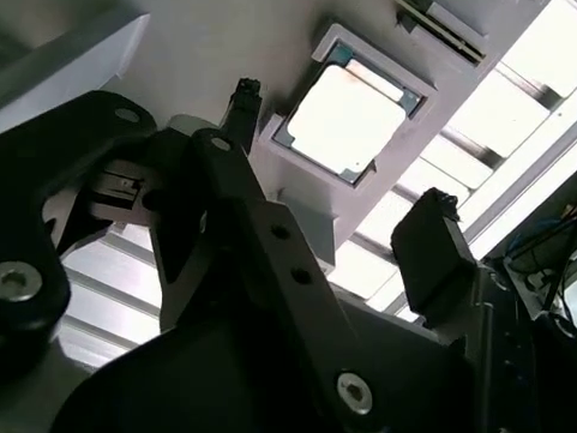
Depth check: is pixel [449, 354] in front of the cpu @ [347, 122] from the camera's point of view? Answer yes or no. yes
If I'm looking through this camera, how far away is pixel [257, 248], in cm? 8.2 centimetres
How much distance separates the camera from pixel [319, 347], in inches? 2.7 inches
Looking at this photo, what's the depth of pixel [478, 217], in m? 0.266 metres
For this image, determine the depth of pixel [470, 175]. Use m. 0.250 metres
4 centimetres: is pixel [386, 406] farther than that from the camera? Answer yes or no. yes
